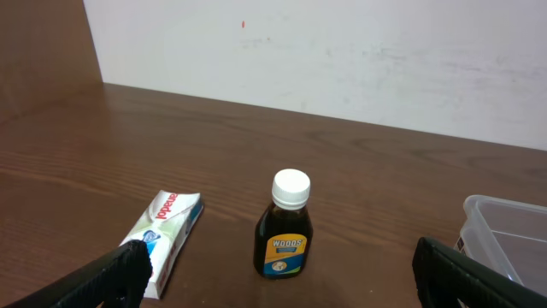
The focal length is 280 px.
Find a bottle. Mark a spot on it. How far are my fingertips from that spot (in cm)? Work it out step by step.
Where the fingertips would meet: pixel (273, 253), depth: about 9.5 cm
Bottle: pixel (284, 231), depth: about 23.1 cm
Forward = object depth - fingertip depth = 23.1 - 9.5 = 13.6 cm
Right of the fingertips: about 0.7 cm
Down from the fingertips: about 3.0 cm
Straight-line distance = sqrt(forward^2 + right^2 + down^2) = sqrt(13.6^2 + 0.7^2 + 3.0^2) = 13.9 cm
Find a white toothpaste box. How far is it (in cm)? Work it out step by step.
Location: (164, 225)
Opposite edges: (134, 226), (180, 249)
Apparent size = sqrt((180 - 134)^2 + (249 - 226)^2) = 51 px
Actual size: about 5.0 cm
Distance = focal length * actual size / apparent size = 280 * 5.0 / 51 = 27.5 cm
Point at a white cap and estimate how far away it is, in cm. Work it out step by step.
Location: (291, 180)
Opposite edges: (291, 168), (291, 209)
Apparent size = 209 - 168 = 41 px
Actual size: about 3.3 cm
Distance = focal length * actual size / apparent size = 280 * 3.3 / 41 = 22.5 cm
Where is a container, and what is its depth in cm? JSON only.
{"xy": [515, 251], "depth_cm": 25.8}
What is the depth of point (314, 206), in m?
0.360
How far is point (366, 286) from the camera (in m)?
0.270
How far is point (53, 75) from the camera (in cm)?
54.5
